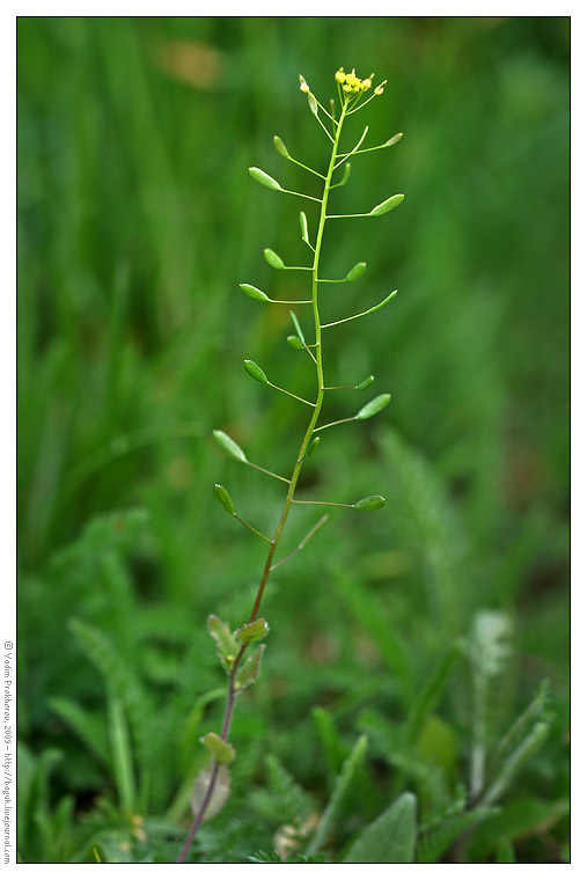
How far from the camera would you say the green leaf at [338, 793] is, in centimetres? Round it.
25cm.
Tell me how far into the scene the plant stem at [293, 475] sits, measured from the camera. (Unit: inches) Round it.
9in.
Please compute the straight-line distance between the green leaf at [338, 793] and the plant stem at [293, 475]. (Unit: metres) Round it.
0.07m.
